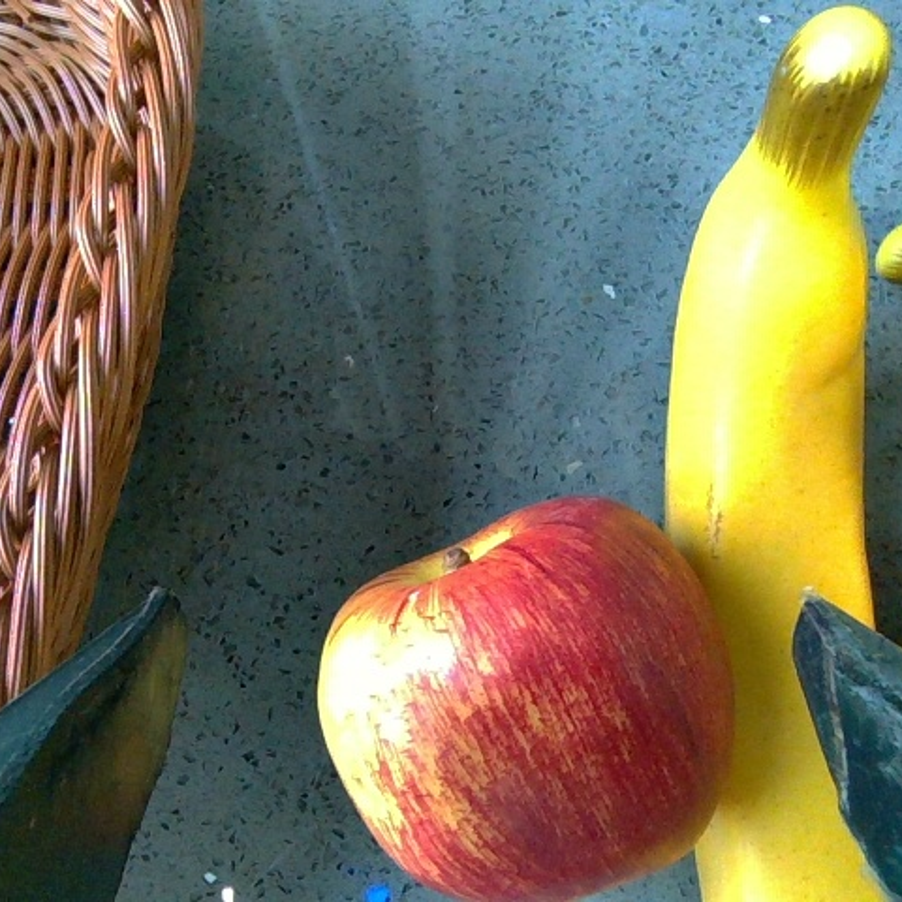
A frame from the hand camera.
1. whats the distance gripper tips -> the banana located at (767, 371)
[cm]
8
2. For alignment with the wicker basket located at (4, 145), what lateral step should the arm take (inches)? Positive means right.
-5
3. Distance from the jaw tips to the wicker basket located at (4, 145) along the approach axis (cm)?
15
